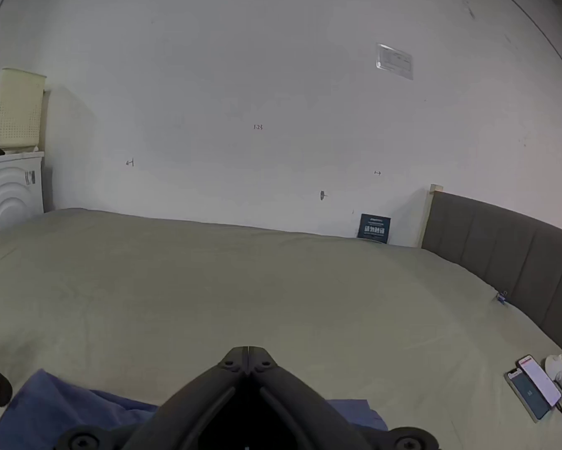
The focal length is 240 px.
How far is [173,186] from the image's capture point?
1.07m

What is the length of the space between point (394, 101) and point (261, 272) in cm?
109.7

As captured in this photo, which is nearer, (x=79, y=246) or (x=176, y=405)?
(x=176, y=405)

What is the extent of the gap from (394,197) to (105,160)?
5.067 feet

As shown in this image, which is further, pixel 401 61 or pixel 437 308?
pixel 401 61

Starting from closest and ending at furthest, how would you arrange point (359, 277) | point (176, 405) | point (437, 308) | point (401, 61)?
point (176, 405), point (437, 308), point (359, 277), point (401, 61)

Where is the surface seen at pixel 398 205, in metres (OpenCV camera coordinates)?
(0.631, -0.113, 1.178)

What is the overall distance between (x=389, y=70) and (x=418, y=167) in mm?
537

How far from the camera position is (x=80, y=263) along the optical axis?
46.7cm

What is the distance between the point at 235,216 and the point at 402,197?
0.88 m

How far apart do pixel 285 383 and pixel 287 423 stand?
1.9 cm

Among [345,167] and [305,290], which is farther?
[345,167]

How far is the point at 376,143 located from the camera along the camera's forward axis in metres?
1.10

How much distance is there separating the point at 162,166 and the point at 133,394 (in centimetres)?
105.9

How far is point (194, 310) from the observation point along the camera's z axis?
1.317ft

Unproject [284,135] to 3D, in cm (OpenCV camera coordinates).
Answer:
(2.5, -41.6, 106.1)

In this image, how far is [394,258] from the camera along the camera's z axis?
878 mm

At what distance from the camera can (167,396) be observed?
0.698ft

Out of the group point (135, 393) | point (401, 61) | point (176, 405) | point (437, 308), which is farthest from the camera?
point (401, 61)

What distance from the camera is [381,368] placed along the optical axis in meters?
0.32

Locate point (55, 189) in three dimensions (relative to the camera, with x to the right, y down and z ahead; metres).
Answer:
(-1.361, -0.259, 0.989)

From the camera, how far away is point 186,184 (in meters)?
1.07

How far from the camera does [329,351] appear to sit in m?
0.35
